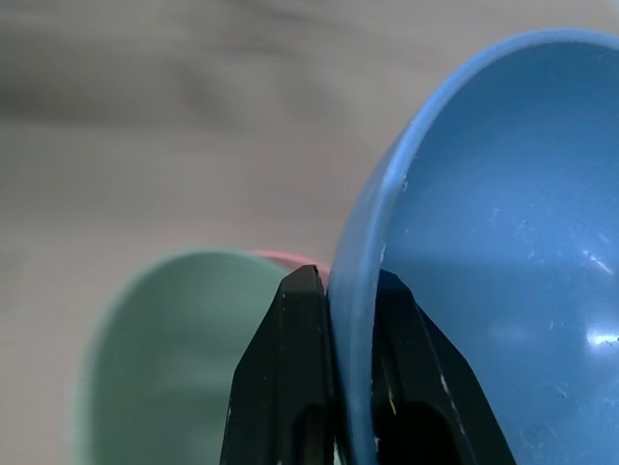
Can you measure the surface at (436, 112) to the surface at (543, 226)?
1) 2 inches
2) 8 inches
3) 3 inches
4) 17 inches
3
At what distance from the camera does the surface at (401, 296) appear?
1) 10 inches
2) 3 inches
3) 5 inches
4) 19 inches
2
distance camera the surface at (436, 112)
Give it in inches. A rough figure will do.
3 inches
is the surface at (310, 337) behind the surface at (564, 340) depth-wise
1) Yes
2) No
2
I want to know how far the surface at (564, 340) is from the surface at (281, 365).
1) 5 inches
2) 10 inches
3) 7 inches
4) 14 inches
1
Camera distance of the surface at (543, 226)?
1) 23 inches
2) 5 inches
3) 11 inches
2
